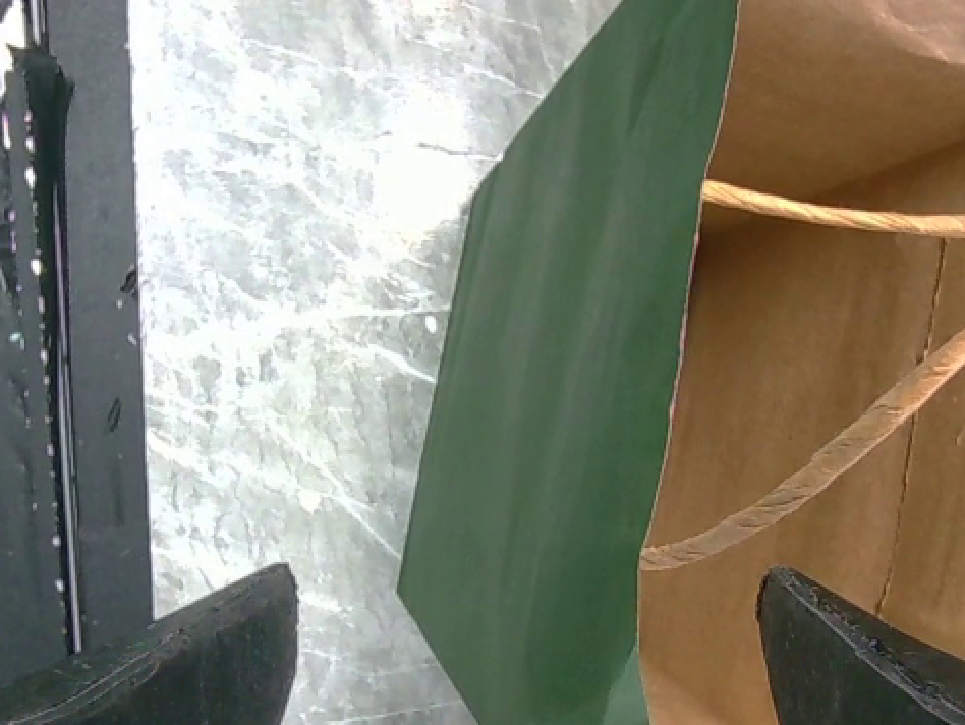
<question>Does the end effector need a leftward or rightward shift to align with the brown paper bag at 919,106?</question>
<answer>Right</answer>
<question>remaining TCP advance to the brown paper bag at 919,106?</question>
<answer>14 cm</answer>
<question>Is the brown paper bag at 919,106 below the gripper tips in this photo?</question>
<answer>No</answer>
